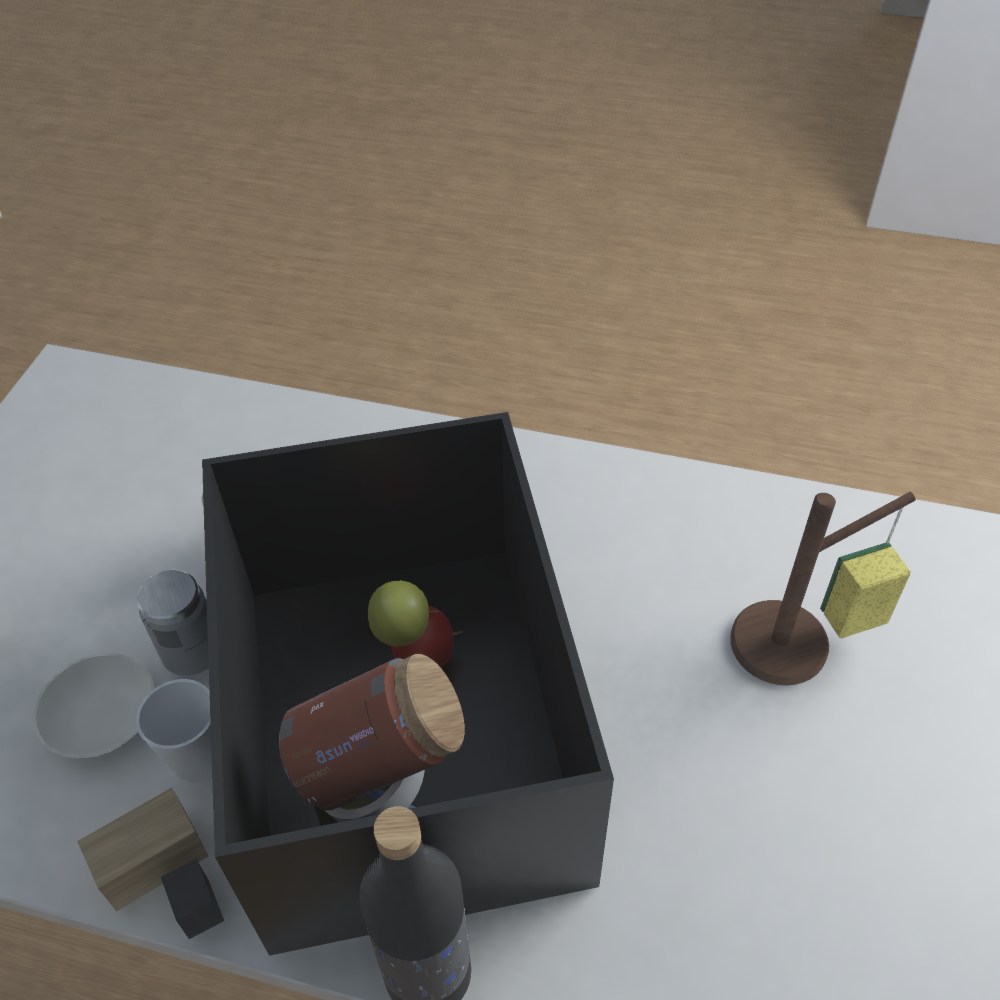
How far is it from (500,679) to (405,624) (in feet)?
0.480

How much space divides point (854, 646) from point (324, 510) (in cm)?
57.6

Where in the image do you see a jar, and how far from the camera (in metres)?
(371, 732), 0.837 metres

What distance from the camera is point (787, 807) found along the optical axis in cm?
104.4

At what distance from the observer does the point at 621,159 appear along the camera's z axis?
10.361 feet

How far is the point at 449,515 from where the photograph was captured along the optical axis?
1.175 metres

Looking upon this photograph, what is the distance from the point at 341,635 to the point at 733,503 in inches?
18.92

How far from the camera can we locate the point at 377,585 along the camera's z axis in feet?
3.993

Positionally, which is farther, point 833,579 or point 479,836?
point 833,579

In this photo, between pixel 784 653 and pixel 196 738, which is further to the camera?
pixel 784 653

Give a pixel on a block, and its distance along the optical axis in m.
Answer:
(141,849), 0.970 m

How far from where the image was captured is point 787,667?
1.127 m

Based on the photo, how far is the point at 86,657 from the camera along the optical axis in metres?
1.134

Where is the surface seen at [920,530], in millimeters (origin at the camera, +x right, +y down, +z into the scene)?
(483, 35, 1257)

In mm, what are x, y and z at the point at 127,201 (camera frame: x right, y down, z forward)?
(-1045, -838, 3069)

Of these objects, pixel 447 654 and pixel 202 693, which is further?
pixel 447 654

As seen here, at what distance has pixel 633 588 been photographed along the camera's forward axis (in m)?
1.212

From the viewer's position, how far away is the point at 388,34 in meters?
3.661

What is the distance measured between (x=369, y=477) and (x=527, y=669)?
10.22 inches
